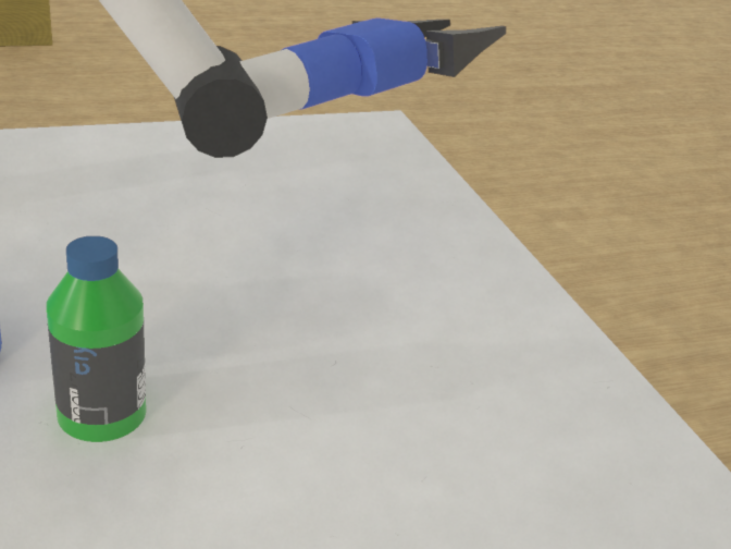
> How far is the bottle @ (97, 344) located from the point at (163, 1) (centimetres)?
26.7 cm
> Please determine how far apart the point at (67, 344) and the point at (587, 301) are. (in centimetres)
184.2 cm
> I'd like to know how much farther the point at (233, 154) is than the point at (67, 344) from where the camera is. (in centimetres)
14.5 cm
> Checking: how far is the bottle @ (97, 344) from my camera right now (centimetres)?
54.2 cm
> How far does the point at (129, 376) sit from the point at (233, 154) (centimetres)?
20.1 cm
